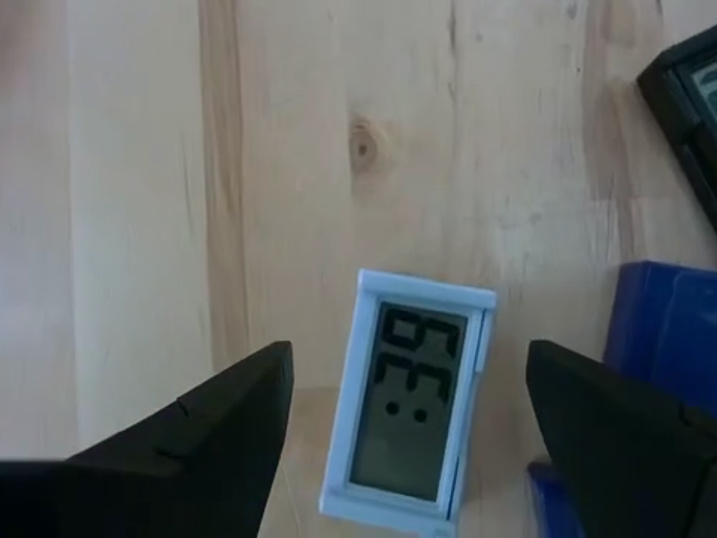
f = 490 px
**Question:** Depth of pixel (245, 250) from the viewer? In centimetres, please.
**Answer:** 13.9

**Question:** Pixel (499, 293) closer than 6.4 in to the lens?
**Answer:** Yes.

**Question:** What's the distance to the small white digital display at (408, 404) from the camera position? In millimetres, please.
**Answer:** 117

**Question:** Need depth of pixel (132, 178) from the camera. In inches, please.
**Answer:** 5.7

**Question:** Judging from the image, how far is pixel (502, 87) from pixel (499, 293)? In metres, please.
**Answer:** 0.056

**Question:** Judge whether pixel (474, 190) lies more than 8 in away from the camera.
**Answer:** No.

